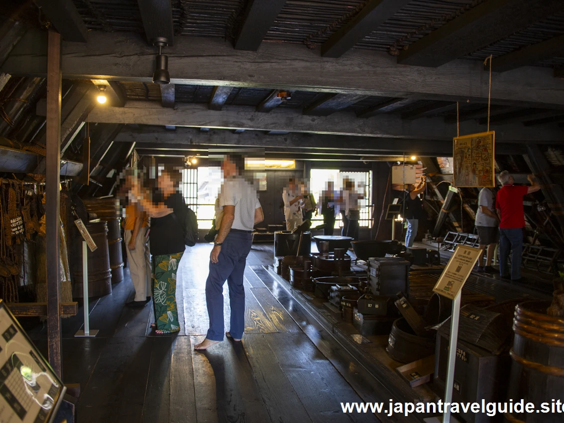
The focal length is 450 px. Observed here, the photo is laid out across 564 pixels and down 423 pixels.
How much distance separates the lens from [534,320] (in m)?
2.37

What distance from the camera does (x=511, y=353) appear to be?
252 cm

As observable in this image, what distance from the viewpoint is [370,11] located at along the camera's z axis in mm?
2596

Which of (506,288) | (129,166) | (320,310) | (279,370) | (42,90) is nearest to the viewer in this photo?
(279,370)

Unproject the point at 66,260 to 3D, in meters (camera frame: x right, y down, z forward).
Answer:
(-2.14, 0.49, 4.46)

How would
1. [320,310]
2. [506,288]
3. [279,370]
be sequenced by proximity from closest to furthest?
[279,370] → [320,310] → [506,288]

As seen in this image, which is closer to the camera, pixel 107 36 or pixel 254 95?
pixel 107 36

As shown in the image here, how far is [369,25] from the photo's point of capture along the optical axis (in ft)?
9.12

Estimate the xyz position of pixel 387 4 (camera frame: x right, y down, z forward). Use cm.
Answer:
(57, -113, 250)

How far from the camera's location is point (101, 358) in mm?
3659

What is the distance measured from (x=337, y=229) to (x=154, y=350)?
35.3 feet

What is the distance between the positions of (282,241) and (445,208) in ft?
17.6

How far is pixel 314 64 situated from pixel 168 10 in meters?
1.22

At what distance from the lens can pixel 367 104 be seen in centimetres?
567

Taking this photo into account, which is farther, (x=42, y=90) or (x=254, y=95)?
(x=254, y=95)

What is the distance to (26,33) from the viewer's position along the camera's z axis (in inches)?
121

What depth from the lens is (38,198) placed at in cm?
421

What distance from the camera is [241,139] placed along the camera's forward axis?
7712 mm

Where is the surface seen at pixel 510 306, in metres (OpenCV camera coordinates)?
(1.56, 0.65, 3.14)

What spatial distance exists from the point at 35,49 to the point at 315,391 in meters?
3.05

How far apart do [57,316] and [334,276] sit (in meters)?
3.76

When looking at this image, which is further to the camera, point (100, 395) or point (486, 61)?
point (486, 61)

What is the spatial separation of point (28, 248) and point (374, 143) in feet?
19.4
